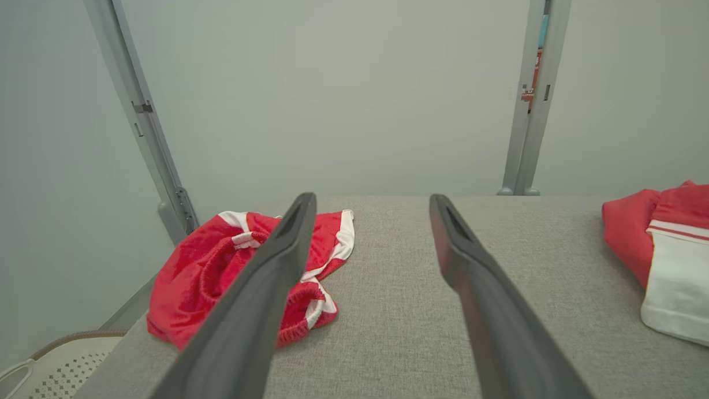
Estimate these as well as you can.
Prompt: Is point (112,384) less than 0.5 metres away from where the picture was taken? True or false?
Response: True

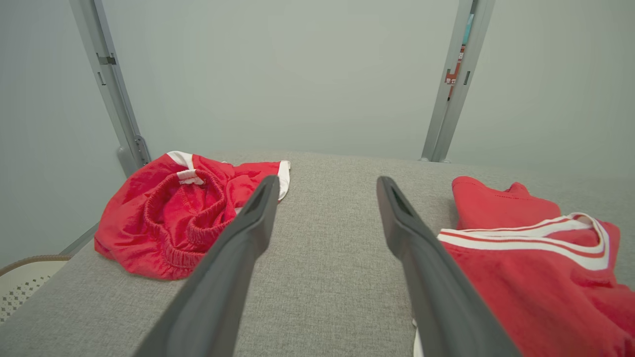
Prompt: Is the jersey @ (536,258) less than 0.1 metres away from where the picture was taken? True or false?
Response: False

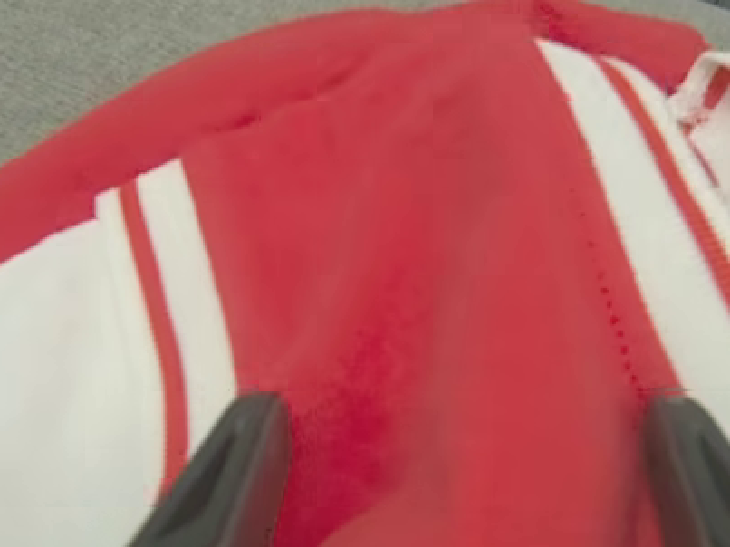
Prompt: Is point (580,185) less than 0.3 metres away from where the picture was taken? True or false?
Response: True

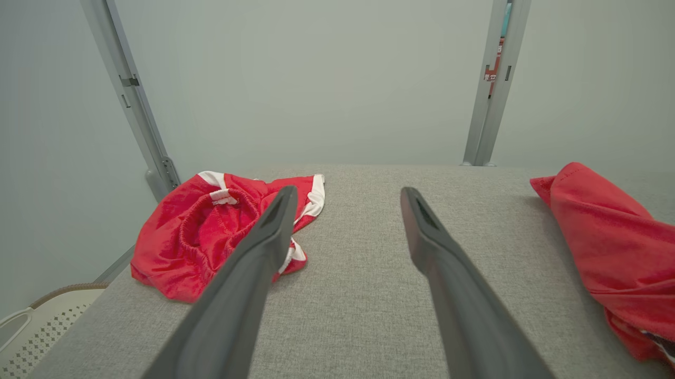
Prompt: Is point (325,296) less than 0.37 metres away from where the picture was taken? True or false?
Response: True

